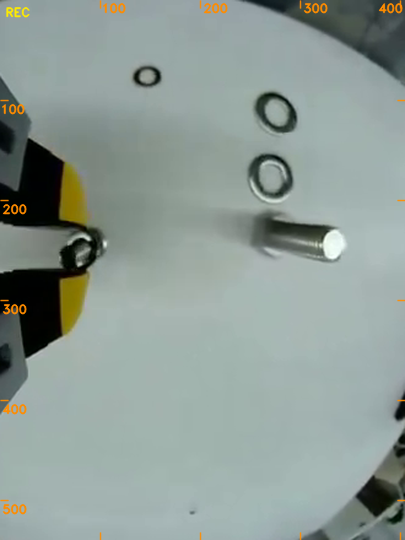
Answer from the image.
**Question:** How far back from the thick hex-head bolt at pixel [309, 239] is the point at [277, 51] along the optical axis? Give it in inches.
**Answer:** 1.0 in

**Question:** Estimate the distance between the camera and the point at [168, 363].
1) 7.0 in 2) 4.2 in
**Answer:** 1) 7.0 in

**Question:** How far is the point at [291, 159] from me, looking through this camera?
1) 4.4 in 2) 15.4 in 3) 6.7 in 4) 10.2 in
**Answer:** 3) 6.7 in

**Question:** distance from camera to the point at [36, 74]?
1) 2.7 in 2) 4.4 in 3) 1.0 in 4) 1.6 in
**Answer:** 2) 4.4 in

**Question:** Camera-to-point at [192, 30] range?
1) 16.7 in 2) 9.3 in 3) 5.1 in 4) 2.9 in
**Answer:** 3) 5.1 in

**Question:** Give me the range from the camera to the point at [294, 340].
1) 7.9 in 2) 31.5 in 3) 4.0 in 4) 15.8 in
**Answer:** 1) 7.9 in

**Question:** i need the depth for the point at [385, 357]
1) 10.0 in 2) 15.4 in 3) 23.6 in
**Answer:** 1) 10.0 in

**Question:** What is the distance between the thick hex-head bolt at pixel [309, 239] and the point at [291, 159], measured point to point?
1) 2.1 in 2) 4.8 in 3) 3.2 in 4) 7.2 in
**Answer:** 3) 3.2 in

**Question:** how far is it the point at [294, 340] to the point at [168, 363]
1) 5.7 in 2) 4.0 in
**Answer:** 2) 4.0 in

